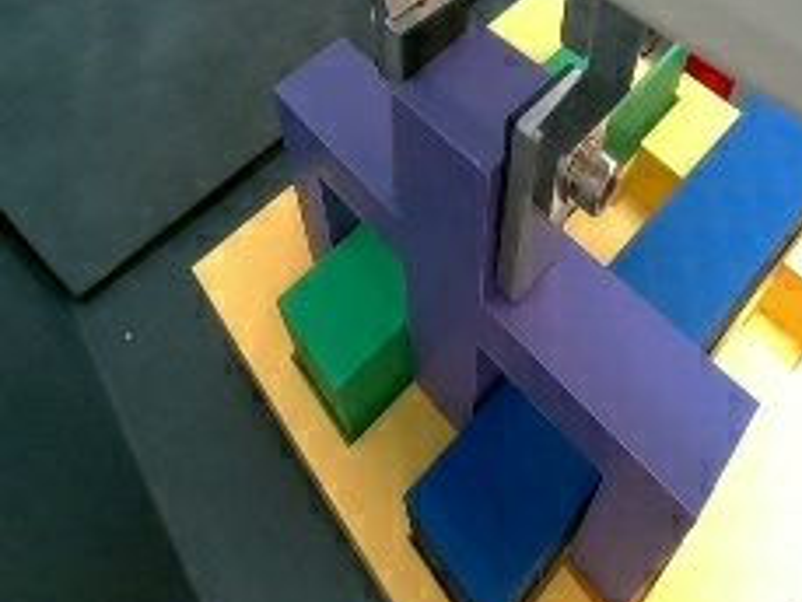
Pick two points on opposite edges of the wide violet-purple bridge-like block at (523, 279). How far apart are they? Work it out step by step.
True size ≈ 15.6 cm
Opposite edges: (333, 45), (702, 498)
Size in the image = sqrt((702 - 333)^2 + (498 - 45)^2) = 584 px
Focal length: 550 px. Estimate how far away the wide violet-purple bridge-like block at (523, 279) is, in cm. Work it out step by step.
Depth = focal length * true size / size in the image = 550 * 15.6 / 584 = 14.7 cm
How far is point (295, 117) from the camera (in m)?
0.18
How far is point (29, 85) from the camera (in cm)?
27.7
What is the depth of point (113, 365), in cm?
28.4
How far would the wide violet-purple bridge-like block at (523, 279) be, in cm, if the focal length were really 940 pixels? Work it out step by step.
Depth = focal length * true size / size in the image = 940 * 15.6 / 584 = 25.1 cm
